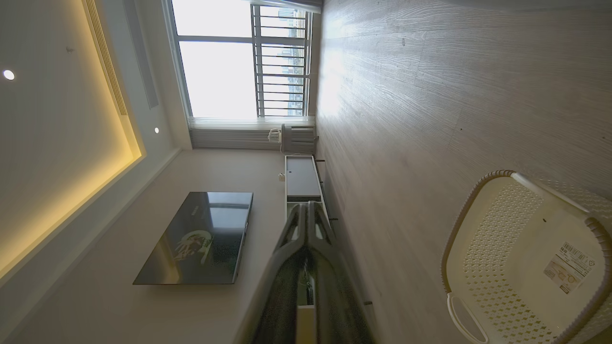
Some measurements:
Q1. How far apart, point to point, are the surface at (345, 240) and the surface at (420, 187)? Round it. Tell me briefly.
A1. 1.3 meters or so.

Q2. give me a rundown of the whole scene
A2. The view is rotated sideways and shows a living room with a wood-look floor, a wall-mounted TV and a large window with railings outside. A cream perforated basket sits on the floor, and a low cabinet stands by the wall. Dark gripper jaws reach into the frame, and warm strip lighting glows in the ceiling.

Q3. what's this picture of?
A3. A sideways view from a gripper camera of a living room with a TV on the wall, a bright window and a cream basket on the floor.

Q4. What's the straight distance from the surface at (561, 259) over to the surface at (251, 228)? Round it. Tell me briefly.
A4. About 2.1 meters apart.

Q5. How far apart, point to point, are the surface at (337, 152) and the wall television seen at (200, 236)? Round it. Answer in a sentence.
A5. The distance is about 1.5 meters.

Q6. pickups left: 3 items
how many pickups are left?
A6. 3 items

